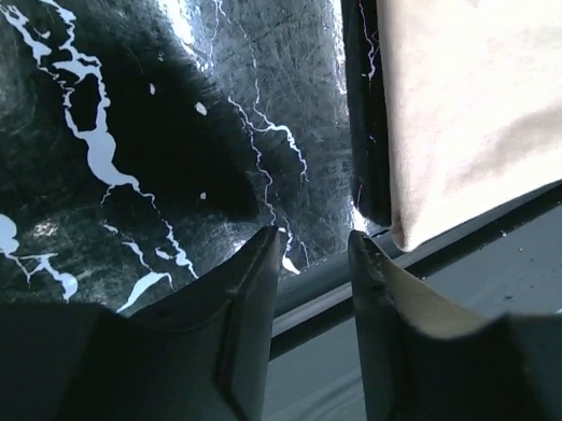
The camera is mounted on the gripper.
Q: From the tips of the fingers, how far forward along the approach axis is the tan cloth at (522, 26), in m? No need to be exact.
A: 0.08 m
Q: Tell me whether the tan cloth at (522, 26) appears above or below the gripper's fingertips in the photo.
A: above
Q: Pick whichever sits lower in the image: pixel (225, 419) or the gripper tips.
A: pixel (225, 419)
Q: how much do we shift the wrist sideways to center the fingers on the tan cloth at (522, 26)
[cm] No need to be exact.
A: 9 cm right
